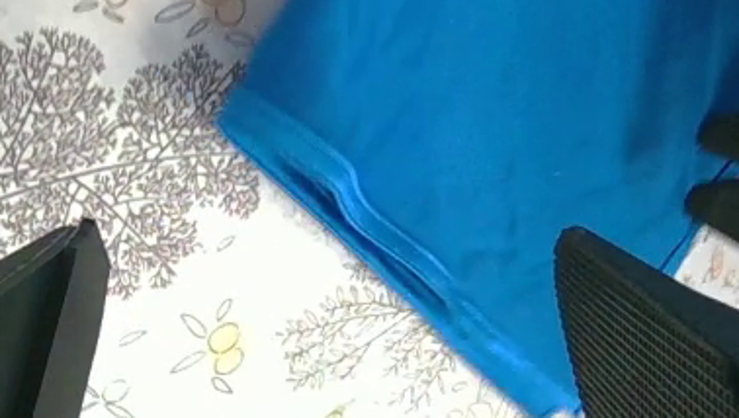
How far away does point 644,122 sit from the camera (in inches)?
12.47

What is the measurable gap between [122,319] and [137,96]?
0.186ft

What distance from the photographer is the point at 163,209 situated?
20.3 cm

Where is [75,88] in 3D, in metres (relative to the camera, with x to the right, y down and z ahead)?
(-0.064, -0.026, 0.178)

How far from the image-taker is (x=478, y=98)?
0.26m

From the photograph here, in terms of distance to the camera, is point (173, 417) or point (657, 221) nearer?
point (173, 417)

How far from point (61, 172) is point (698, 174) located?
0.27 metres

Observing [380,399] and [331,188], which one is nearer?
[331,188]

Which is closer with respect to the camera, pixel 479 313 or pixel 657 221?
pixel 479 313

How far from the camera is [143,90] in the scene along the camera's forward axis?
7.40 inches

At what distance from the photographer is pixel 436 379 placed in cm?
29.8

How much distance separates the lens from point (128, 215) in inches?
7.78

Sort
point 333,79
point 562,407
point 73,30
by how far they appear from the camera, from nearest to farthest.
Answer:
point 73,30
point 333,79
point 562,407

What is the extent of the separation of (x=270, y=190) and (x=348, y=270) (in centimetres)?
4.2

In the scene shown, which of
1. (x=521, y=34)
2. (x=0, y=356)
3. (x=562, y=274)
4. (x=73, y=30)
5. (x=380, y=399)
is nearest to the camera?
(x=0, y=356)

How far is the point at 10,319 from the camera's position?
0.352 feet

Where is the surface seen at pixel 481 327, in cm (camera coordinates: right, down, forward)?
(3.8, 3.9, 29.2)

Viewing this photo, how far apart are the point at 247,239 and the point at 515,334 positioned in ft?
0.41

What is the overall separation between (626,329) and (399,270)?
14.4cm

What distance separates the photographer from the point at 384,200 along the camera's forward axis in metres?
0.24

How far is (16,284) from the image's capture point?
4.34 inches

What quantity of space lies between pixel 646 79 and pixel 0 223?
228 mm

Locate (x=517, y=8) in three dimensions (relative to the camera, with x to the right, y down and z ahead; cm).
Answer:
(4.5, -6.1, 25.3)
